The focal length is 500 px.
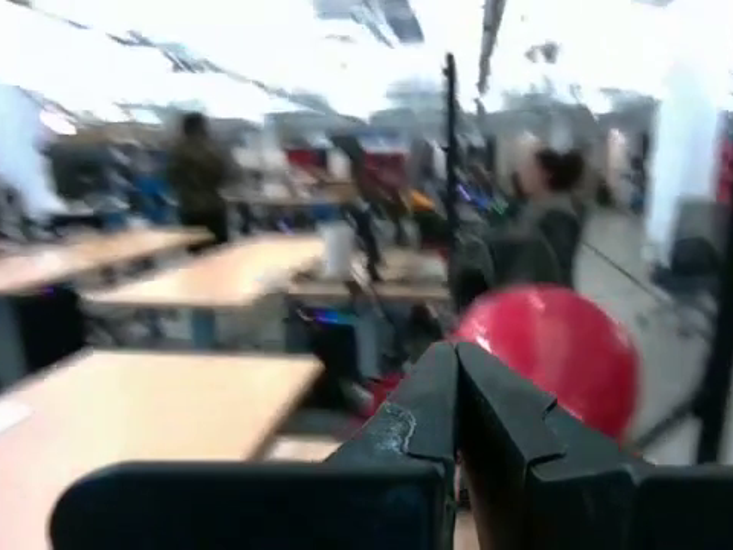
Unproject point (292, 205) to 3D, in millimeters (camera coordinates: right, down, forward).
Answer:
(-646, -618, 4488)

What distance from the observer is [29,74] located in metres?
4.577

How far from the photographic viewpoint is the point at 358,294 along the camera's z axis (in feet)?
7.852

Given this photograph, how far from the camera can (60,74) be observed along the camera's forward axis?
15.399ft

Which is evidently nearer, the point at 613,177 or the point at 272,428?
the point at 272,428

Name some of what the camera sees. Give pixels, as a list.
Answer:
- red shade (561, 355)

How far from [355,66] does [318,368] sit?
14.010 ft

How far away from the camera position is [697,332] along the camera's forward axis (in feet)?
12.005

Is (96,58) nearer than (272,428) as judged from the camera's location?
No

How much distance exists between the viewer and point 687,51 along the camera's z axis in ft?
13.034

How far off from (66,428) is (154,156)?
387.7cm

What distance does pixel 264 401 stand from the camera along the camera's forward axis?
123.5 cm

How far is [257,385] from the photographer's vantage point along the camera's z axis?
1317mm

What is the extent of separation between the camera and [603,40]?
4.444 metres

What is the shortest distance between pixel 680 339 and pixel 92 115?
5.476 m

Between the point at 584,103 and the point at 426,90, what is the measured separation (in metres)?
1.559

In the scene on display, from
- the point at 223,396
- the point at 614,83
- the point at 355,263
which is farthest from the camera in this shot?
the point at 614,83

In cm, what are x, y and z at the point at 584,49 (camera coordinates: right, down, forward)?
(207.2, -214.8, 452.2)
